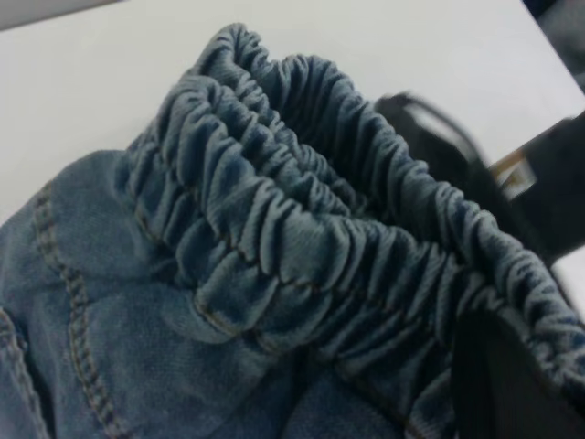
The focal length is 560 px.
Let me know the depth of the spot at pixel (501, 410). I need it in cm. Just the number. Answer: 8.8
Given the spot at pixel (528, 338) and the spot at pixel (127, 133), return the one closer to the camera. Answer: spot at pixel (528, 338)
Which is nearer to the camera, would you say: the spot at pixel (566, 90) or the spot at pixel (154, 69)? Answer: spot at pixel (154, 69)
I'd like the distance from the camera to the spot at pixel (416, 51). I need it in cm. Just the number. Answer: 52.5
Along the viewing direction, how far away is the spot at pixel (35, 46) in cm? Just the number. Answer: 37.8
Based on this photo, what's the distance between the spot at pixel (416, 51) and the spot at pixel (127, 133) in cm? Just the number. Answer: 28.8
